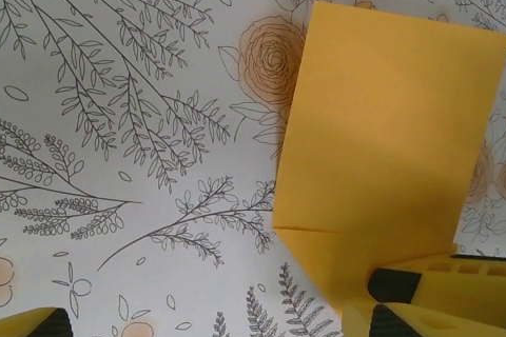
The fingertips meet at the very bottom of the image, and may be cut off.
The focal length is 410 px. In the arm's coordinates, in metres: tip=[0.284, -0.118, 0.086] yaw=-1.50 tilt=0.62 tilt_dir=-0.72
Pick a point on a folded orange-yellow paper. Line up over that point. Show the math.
Folded orange-yellow paper: at (388, 131)
Going straight down, the gripper lands at: (134, 257)
Error right in the image ≈ 0.105 m
Error up in the image ≈ 0.048 m
Image right, in the arm's axes = (cos(yaw), sin(yaw)) = (cos(-1.50), sin(-1.50)) = (0.071, -0.997)
Image up, in the arm's axes = (-sin(yaw), cos(yaw)) = (0.997, 0.071)
Move = error right × image right + error up × image up = 0.105 × (0.071, -0.997) + 0.048 × (0.997, 0.071) = (0.055, -0.101) m
New position = tip + move = (0.284, -0.118) + (0.055, -0.101) = (0.339, -0.219) m
Length of the move = √(0.055² + (-0.101)²) = 0.115 m
Already lined up (within 0.02 m)? 0.115 ≥ 0.02, so no
